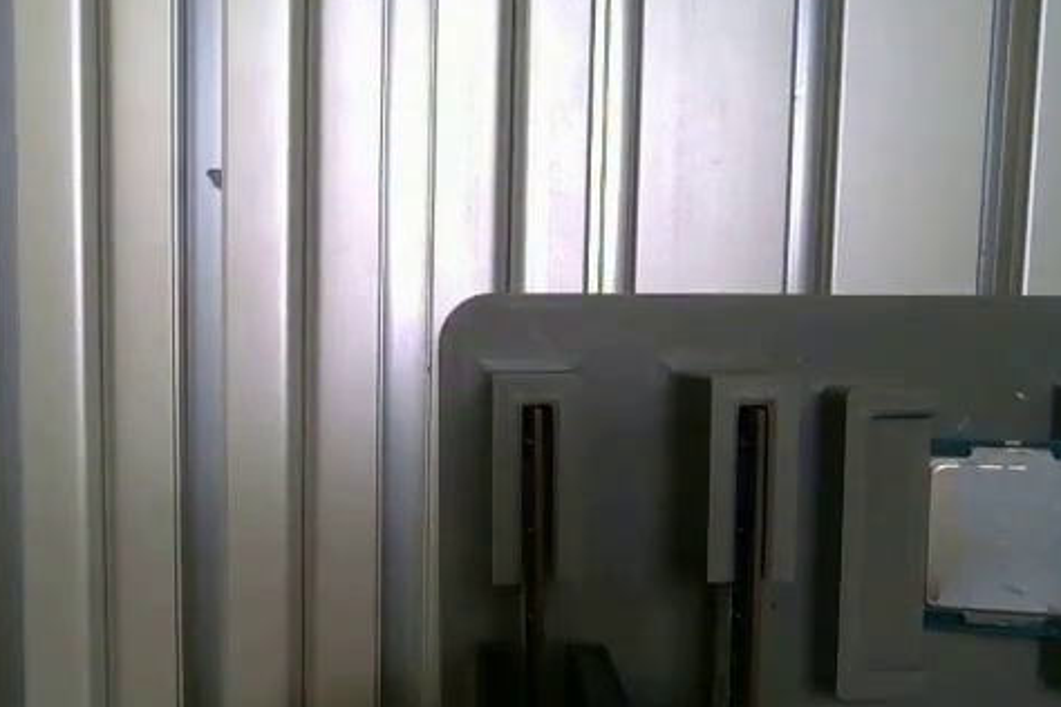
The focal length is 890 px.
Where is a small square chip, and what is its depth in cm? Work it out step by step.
Location: (1024, 515)
Edges: (1021, 634), (1028, 444)
Size in the image = sqrt((1028 - 1021)**2 + (634 - 444)**2) = 190 px
True size ~ 3.7 cm
Depth = focal length * true size / size in the image = 890 * 3.7 / 190 = 17.3 cm
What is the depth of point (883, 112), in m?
0.171
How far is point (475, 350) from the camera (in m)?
0.164
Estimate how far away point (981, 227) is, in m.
0.173
